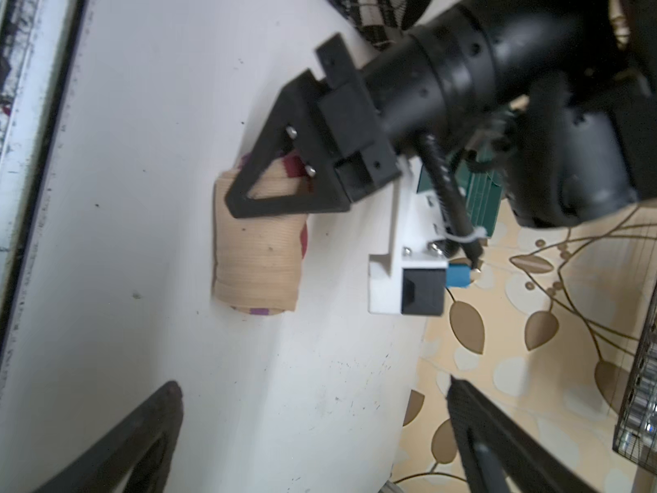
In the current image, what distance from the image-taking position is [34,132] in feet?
0.385

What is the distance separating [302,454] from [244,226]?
0.312m

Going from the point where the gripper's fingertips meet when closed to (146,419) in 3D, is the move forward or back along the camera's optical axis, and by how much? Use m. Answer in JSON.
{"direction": "back", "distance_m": 0.021}

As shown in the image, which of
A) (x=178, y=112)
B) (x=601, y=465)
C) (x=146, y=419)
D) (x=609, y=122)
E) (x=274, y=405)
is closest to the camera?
(x=146, y=419)

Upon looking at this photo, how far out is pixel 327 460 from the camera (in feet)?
1.346

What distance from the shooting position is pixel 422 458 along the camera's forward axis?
692mm

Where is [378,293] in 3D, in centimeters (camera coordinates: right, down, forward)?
(3.0, 2.6, 16.7)

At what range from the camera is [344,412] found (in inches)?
16.72

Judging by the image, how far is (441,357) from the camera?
69.5 centimetres

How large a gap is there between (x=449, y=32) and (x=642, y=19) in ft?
0.217

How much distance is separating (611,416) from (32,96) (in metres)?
0.837

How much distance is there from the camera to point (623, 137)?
5.07 inches

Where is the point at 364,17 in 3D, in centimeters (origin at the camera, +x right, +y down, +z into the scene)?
(3.4, -20.7, 26.4)

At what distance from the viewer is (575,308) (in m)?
0.573

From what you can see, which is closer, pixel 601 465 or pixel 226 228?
pixel 226 228

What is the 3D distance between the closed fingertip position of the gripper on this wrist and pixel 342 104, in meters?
0.109

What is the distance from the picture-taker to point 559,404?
0.569 metres

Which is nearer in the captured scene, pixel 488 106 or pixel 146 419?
pixel 146 419

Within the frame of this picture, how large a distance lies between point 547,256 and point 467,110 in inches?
24.26

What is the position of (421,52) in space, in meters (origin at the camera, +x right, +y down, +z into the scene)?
(0.044, -0.086, 0.130)

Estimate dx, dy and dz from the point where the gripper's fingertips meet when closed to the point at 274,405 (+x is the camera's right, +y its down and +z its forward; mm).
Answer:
(-52, 107, 194)

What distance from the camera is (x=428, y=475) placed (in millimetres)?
680

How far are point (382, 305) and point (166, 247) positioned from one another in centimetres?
14.0

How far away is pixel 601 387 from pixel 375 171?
692 mm

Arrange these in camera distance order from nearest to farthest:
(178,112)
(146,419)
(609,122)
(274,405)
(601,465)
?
1. (146,419)
2. (609,122)
3. (178,112)
4. (274,405)
5. (601,465)

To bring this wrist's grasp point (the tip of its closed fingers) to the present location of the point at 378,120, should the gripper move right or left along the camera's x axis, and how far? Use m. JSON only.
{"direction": "right", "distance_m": 0.026}
